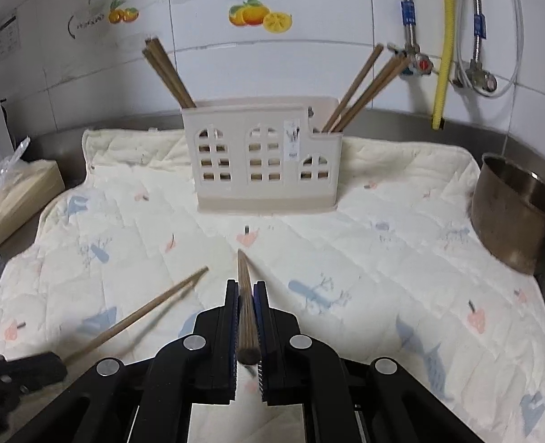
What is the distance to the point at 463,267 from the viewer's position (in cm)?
27.1

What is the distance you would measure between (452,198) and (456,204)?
1.6 centimetres

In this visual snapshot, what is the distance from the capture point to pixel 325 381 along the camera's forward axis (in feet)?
0.212

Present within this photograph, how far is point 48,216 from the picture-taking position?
338mm

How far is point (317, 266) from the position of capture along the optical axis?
11.30 inches

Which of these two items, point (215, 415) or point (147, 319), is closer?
point (215, 415)

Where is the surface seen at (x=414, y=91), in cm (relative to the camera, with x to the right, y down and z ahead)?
(25.2, -22.1, 39.9)

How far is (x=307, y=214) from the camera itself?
366 mm

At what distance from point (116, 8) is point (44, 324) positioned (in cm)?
51.4

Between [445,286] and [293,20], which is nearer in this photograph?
[445,286]

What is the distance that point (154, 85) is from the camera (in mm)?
424

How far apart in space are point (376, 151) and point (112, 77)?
0.497m

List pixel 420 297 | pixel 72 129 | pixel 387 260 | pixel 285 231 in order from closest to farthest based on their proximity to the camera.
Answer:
pixel 420 297, pixel 387 260, pixel 285 231, pixel 72 129

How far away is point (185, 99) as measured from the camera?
0.940ft

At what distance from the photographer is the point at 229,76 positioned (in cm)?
41.6

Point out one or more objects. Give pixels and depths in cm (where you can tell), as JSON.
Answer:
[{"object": "metal pot", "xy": [523, 220]}, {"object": "quilted mat", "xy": [401, 283], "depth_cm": 26.0}, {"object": "utensil holder", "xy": [265, 165], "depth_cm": 33.4}]

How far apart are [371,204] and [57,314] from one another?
42.5 centimetres

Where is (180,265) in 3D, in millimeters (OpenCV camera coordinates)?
(-99, 49, 289)
